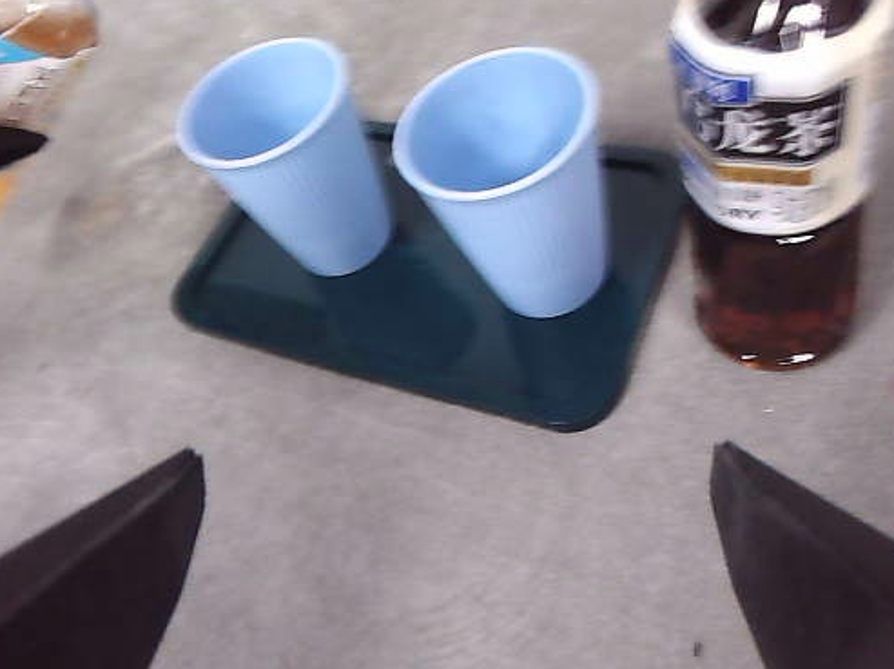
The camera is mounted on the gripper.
The tray at pixel (425, 325) sideways from the fingers: how far, in mm? Answer: left: 16
The bottle at pixel (15, 26) sideways from the fingers: how far, in mm? Answer: left: 203
Ignoring left-right and up-down, how far ahead of the fingers along the tool axis is the tray at pixel (425, 325), in mm? Just the number. Answer: 273
What's the forward offset of the bottle at pixel (15, 26) from the fingertips along the tool axis, in mm? Just the number. Answer: 290
